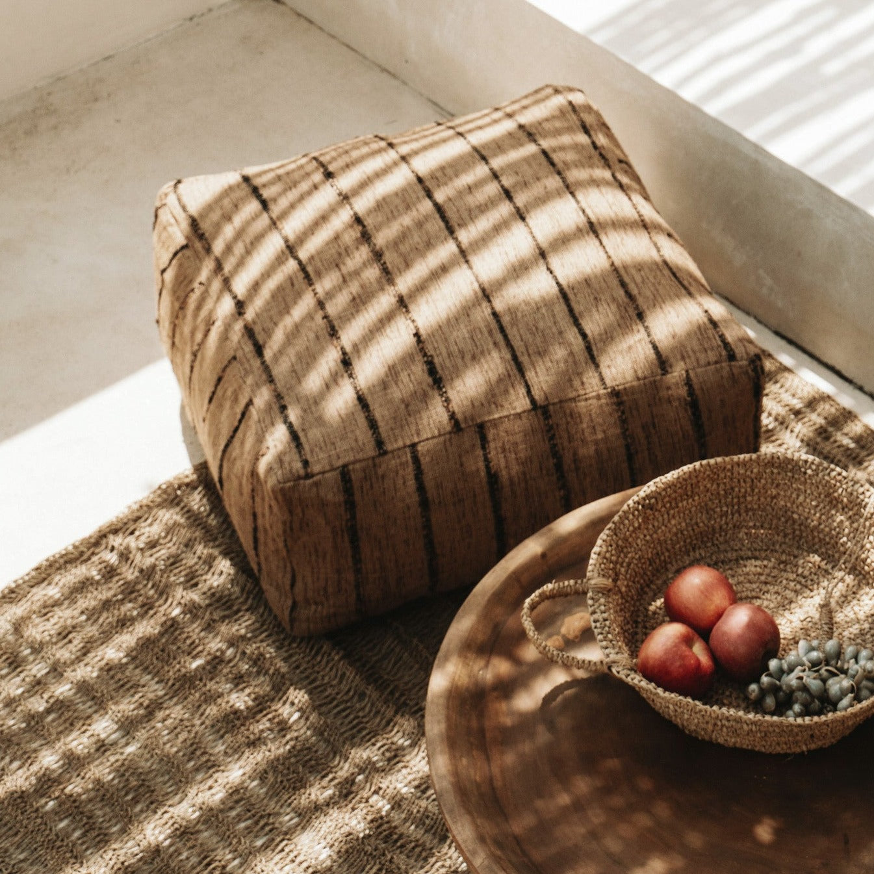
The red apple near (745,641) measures 0.07 metres across.
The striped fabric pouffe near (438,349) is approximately 0.60 metres in width.
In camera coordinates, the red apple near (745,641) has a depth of 1.61 metres.
